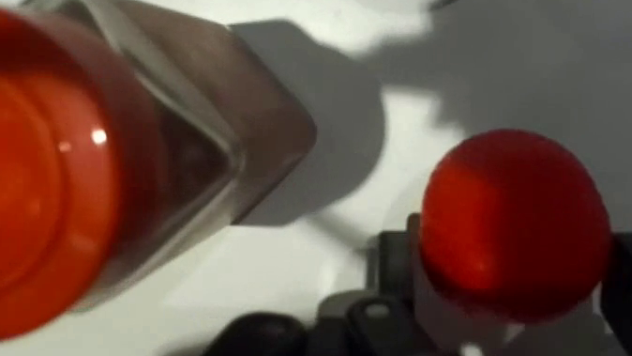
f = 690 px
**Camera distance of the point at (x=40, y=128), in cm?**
8.4 centimetres.

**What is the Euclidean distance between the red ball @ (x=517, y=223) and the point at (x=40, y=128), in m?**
0.091 metres.

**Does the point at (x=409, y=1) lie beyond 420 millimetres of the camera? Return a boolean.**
False

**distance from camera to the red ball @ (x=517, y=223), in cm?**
13.7 centimetres.

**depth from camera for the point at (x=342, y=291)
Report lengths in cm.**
19.2 centimetres.

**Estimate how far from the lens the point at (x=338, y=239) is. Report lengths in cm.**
19.0 centimetres.

